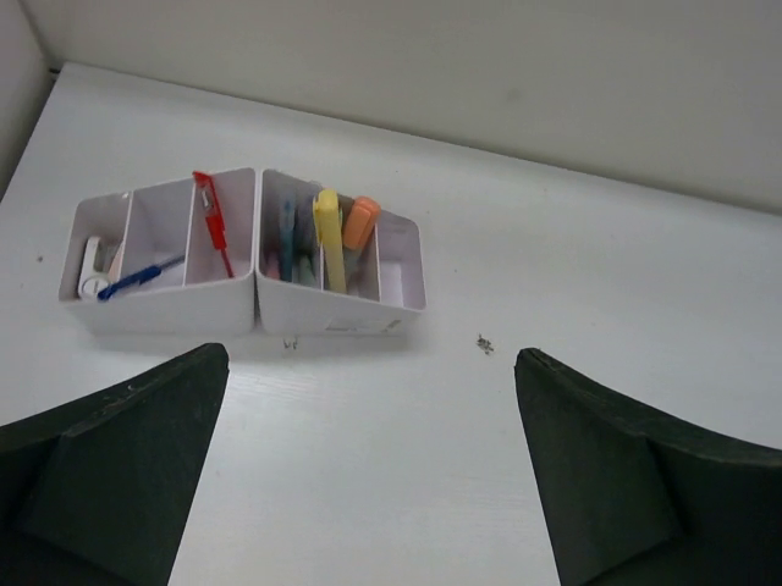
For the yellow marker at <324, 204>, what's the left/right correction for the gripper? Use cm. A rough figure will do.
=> left 4
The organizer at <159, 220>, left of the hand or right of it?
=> left
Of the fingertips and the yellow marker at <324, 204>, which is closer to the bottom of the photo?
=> the fingertips
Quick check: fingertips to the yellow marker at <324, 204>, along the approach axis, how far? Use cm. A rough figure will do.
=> 19
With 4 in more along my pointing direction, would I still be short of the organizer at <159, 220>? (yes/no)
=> yes
